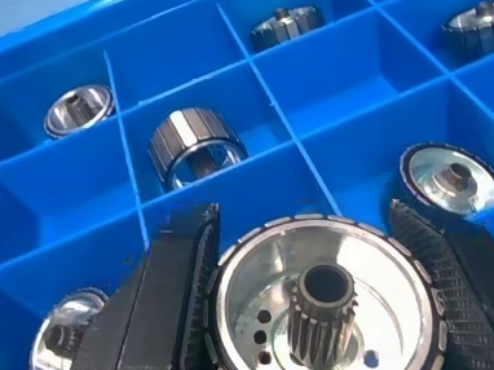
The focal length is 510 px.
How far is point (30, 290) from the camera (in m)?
0.16
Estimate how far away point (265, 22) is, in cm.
22.3
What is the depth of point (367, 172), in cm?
18.1
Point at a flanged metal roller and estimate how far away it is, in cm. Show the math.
Location: (327, 335)
Edges: (207, 343), (445, 343)
Apparent size = 445 - 207 = 238 px
Real size ~ 3.4 cm
Distance from the camera = focal length * real size / apparent size = 510 * 3.4 / 238 = 7.3 cm
